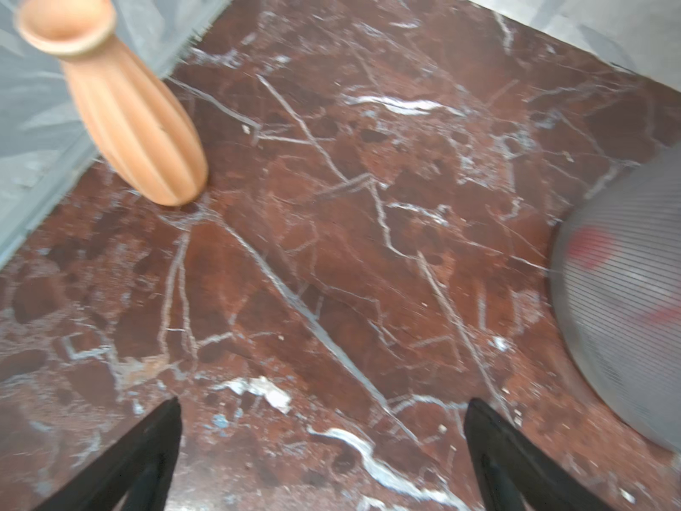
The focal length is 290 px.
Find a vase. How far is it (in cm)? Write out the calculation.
Position in the image: (140, 126)
Edge pixels: (81, 119), (151, 71)
Apparent size = √((151 − 81)² + (119 − 71)²) = 85 px
Physical size ≈ 4.5 cm
Distance = focal length × physical size / apparent size = 290 × 4.5 / 85 = 15.4 cm
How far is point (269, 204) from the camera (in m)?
0.248
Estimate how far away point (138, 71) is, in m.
0.153
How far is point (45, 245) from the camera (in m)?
0.222
